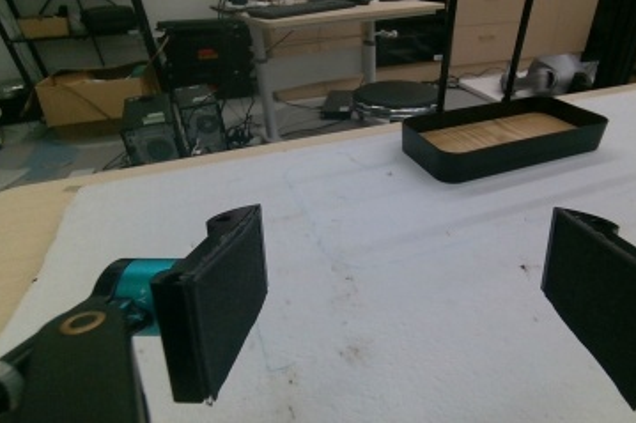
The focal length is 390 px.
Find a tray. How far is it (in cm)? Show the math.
Pixel: (465, 131)
Endpoints: (407, 154), (606, 120)
Apparent size = sqrt((606 - 407)^2 + (154 - 120)^2) = 202 px
Physical size ≈ 21.1 cm
Depth = focal length * physical size / apparent size = 390 * 21.1 / 202 = 40.7 cm
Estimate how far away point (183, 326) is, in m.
0.067
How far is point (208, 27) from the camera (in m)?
2.434
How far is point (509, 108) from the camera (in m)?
0.467
